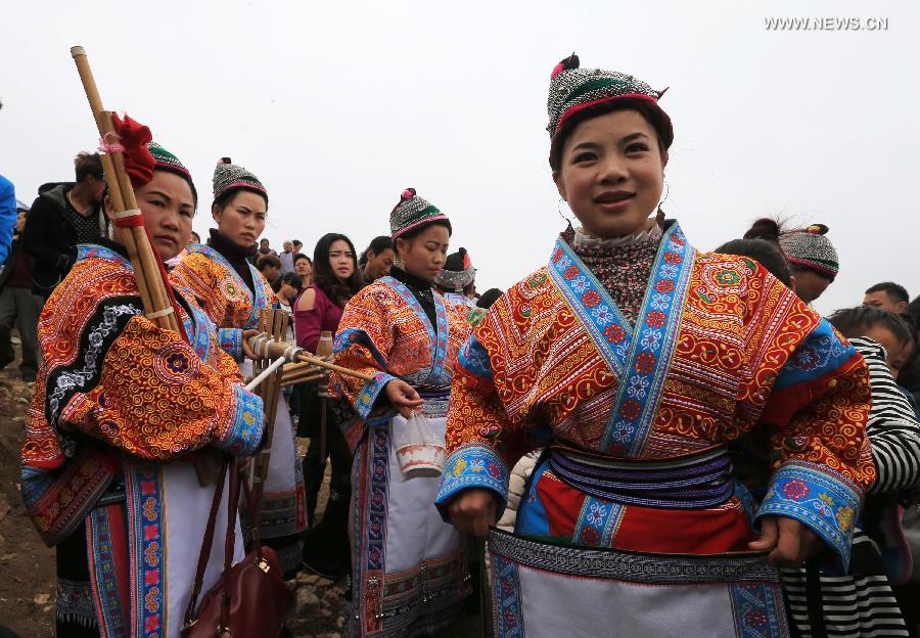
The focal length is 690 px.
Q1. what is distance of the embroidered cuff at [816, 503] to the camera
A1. 0.968 metres

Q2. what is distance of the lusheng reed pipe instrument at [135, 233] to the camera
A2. 1.334 metres

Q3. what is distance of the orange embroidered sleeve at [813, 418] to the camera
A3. 1.033 metres

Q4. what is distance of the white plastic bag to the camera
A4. 1.767 metres

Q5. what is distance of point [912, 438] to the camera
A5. 1.215 metres

